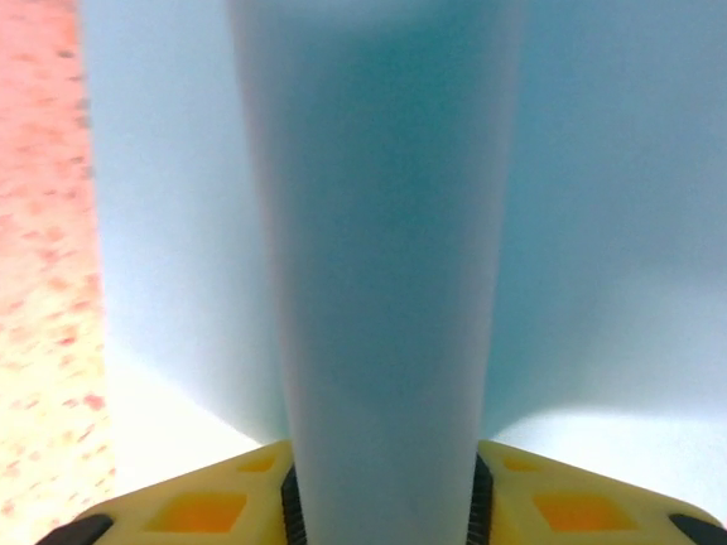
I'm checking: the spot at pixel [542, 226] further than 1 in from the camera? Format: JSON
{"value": true}
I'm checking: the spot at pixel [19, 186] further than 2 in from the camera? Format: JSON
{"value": true}
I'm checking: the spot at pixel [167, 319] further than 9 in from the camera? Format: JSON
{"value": false}
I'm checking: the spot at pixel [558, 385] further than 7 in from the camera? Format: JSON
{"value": false}
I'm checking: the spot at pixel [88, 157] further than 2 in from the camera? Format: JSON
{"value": true}
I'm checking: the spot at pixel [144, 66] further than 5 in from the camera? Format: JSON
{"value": false}
